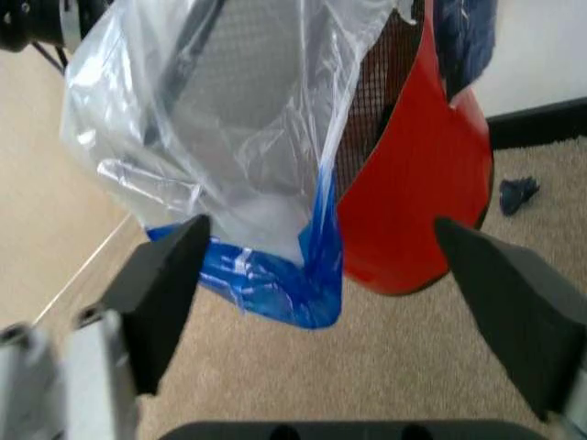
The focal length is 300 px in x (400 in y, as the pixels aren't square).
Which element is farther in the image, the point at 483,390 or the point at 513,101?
the point at 513,101

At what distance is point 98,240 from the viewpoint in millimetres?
1887

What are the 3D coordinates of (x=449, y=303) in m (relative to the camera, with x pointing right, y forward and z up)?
(0.226, 0.418, -0.087)

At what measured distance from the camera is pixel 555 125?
0.437m

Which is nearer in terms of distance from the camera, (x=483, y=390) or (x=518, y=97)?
(x=483, y=390)

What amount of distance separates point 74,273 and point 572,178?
2278mm

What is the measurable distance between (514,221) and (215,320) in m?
0.601

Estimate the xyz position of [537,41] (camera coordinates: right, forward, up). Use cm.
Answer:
(33.5, 39.8, 18.2)

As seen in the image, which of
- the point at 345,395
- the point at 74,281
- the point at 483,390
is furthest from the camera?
the point at 74,281

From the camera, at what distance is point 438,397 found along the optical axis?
1.195 ft

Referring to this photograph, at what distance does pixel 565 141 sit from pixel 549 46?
0.386 ft

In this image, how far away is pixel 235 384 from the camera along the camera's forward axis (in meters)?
0.562

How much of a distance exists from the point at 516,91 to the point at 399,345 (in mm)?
338

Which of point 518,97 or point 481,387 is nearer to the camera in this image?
point 481,387

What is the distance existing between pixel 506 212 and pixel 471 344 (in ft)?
0.550

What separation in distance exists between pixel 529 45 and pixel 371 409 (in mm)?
432

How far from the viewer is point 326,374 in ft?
1.532

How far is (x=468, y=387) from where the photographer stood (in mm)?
353

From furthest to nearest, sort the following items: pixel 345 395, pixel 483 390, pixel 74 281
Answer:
pixel 74 281
pixel 345 395
pixel 483 390

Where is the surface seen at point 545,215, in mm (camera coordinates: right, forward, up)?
(350, 404, 6)

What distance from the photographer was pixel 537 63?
0.412m

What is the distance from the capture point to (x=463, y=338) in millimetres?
384

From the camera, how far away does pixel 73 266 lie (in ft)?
6.053
